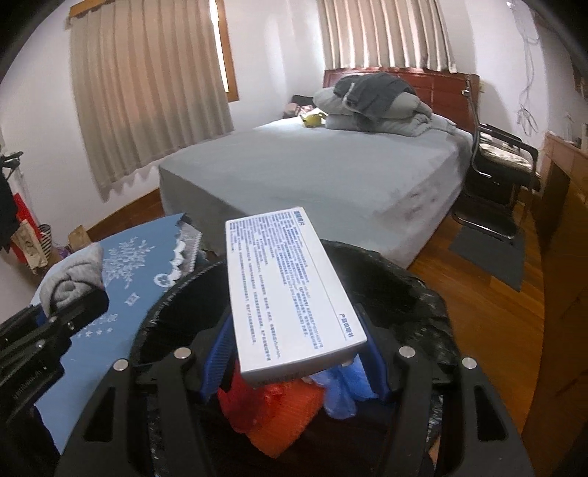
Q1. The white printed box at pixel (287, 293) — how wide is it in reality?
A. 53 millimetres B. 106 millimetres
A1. A

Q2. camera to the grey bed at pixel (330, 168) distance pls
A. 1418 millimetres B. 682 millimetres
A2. B

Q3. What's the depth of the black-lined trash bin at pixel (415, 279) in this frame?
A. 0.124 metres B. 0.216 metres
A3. B

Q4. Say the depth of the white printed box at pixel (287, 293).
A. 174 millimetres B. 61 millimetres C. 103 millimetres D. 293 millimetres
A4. C

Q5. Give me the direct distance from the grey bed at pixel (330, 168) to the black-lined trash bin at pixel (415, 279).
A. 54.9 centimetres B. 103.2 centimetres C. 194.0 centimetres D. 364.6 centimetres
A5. A

